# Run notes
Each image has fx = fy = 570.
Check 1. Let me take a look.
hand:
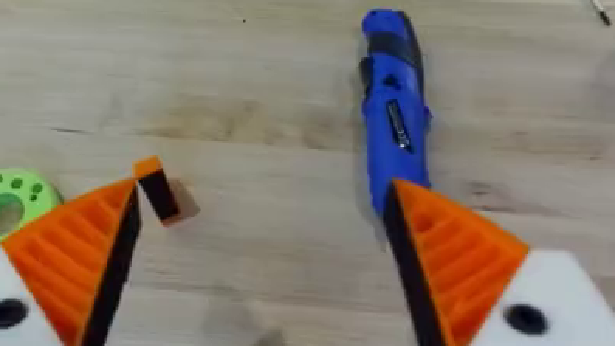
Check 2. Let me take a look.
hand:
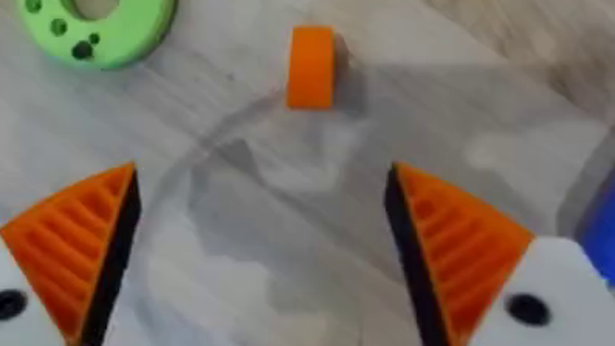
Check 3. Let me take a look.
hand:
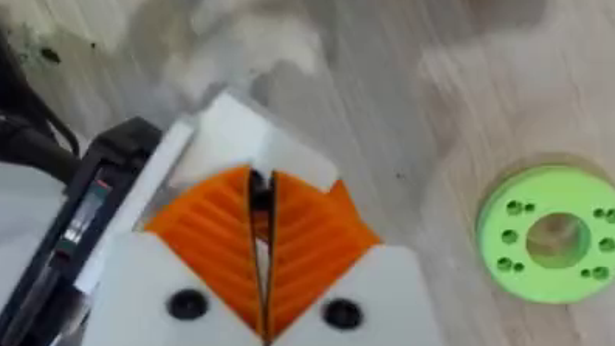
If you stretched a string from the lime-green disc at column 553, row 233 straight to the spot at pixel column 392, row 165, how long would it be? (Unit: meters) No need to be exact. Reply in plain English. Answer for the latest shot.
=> In the real scene, the lime-green disc at column 553, row 233 and the spot at pixel column 392, row 165 are separated by 0.11 metres, point to point.
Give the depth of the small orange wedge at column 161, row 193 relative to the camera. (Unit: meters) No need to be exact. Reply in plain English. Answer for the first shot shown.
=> The small orange wedge at column 161, row 193 sits 0.43 metres from the camera.
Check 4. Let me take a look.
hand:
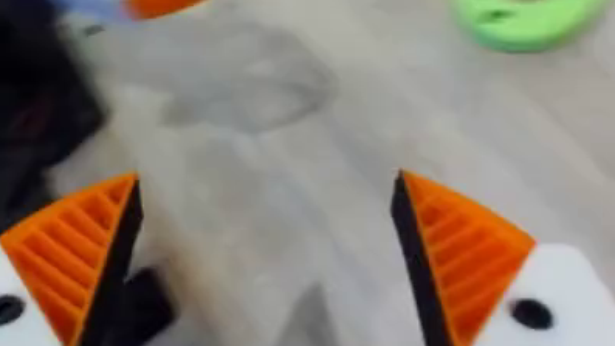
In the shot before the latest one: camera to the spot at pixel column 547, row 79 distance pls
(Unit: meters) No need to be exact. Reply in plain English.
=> The range from the camera to the spot at pixel column 547, row 79 is 0.36 metres.
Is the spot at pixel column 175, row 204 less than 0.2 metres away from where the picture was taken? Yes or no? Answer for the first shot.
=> No.
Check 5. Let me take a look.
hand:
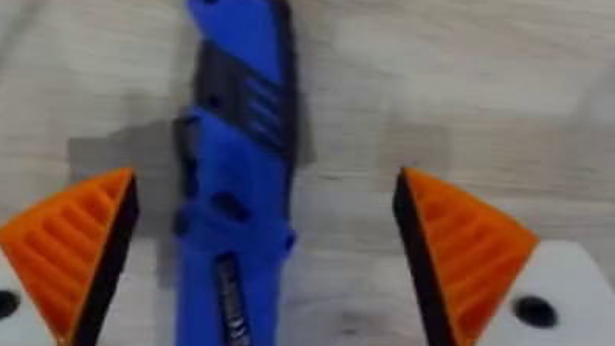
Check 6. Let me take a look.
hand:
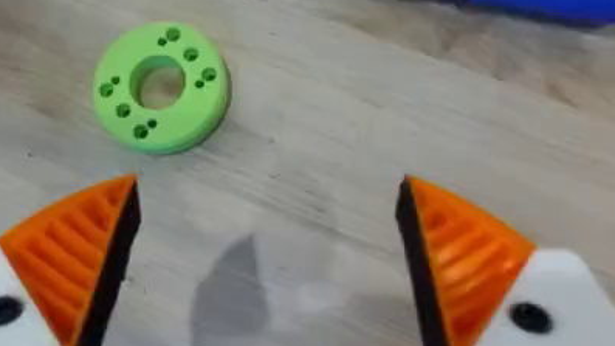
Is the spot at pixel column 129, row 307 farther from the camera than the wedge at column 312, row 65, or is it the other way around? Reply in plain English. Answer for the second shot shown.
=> Looking at the spot at pixel column 129, row 307 and the wedge at column 312, row 65, the one further back is the spot at pixel column 129, row 307.
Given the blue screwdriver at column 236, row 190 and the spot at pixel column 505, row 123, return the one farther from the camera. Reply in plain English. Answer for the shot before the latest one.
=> Of the blue screwdriver at column 236, row 190 and the spot at pixel column 505, row 123, the one farther from the camera is the spot at pixel column 505, row 123.
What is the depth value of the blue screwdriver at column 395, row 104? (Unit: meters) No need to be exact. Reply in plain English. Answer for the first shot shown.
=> Looking through the camera, the blue screwdriver at column 395, row 104 is about 0.47 metres away.
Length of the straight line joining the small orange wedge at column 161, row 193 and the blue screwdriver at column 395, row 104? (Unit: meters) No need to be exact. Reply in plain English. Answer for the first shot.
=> The real-world distance between the small orange wedge at column 161, row 193 and the blue screwdriver at column 395, row 104 is approximately 0.20 metres.
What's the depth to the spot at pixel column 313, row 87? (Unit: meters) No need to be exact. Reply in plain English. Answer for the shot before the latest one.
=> The z-distance from the camera to the spot at pixel column 313, row 87 is 0.27 metres.
